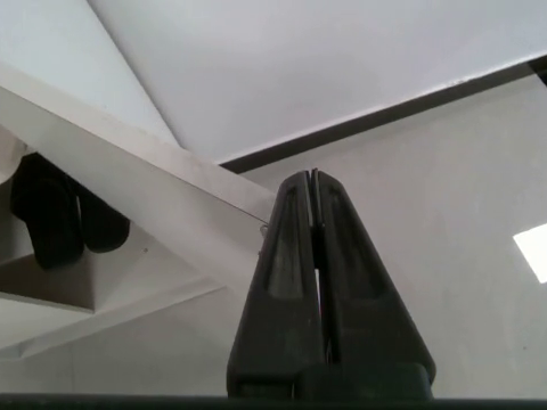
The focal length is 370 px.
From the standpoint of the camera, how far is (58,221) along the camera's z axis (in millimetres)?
619

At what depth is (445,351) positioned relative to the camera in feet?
2.75

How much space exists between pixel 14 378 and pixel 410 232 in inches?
41.83

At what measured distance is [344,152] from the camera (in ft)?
3.36

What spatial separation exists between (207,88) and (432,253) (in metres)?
0.66

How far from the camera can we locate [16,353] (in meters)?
0.94

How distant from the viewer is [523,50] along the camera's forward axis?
934 mm

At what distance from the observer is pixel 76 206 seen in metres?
0.64

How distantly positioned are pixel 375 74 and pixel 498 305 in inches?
24.26

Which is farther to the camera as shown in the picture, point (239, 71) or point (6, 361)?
point (6, 361)

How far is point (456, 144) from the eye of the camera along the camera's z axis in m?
0.99

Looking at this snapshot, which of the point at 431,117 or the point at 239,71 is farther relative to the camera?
the point at 431,117

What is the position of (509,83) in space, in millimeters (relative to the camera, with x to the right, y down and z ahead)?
(669, -344, 1025)

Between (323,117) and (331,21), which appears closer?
(331,21)

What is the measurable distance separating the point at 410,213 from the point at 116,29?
763 mm

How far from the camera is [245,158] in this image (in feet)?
3.36

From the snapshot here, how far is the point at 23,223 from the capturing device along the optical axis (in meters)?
0.66

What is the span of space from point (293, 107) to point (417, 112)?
38.5 centimetres

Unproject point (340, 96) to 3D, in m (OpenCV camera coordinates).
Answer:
(0.163, -0.266, 0.905)

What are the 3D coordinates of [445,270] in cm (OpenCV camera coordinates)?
(41.9, 16.0, 89.5)

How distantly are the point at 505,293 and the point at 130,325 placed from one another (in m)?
0.92
